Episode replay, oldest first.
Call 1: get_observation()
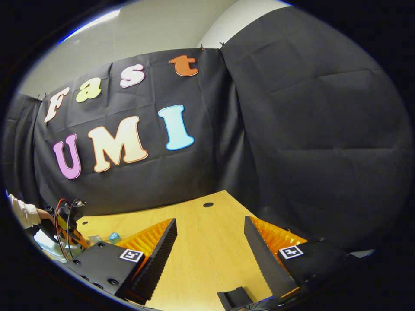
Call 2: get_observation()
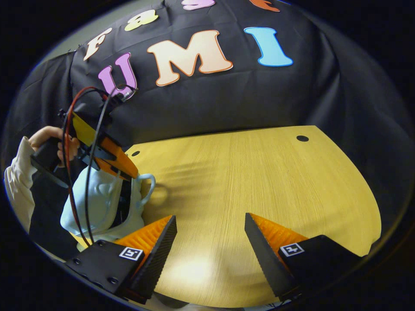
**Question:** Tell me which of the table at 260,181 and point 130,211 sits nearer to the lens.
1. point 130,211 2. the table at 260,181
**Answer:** 1

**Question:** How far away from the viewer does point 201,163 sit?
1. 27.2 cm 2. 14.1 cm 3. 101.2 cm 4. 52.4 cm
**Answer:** 4

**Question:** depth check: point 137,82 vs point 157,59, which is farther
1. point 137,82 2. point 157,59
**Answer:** 1

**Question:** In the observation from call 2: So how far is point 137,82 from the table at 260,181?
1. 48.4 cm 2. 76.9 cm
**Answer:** 2

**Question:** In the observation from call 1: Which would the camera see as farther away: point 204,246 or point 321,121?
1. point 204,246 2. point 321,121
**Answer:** 2

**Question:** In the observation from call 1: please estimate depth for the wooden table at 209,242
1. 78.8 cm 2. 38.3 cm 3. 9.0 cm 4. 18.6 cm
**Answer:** 2

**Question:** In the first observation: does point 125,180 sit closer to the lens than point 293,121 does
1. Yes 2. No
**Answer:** 2

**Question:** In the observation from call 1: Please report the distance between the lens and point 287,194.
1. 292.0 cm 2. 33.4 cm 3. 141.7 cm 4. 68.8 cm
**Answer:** 4

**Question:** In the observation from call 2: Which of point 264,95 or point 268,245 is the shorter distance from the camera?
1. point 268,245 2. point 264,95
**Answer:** 1

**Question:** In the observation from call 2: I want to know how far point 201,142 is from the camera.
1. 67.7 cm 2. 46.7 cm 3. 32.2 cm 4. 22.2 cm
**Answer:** 1

